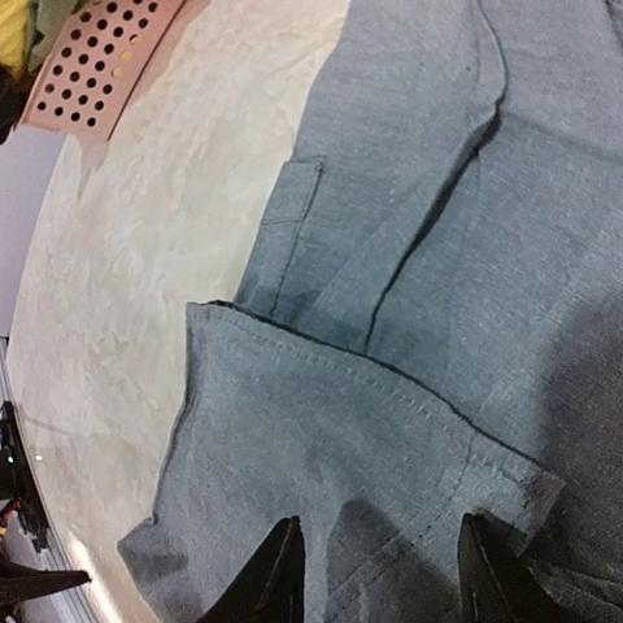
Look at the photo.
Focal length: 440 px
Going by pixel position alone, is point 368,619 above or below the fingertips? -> Point 368,619 appears below the fingertips in the picture.
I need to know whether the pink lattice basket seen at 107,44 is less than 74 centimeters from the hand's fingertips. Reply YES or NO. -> YES.
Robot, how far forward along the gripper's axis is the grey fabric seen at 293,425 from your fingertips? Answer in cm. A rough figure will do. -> Approx. 4 centimeters.
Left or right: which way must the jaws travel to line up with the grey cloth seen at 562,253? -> Should be right.
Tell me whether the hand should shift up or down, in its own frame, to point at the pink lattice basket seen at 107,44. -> Move the gripper up.
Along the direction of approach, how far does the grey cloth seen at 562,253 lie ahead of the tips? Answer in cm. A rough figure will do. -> 3 centimeters forward.
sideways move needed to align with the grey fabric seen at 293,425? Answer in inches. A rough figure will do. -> Probably 1 inch left.
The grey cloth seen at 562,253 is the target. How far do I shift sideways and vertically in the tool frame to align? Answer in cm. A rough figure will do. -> Shift 4 centimeters right and 6 centimeters up.
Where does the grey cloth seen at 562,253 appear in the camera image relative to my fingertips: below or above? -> In the camera image, the grey cloth seen at 562,253 is above the fingertips.
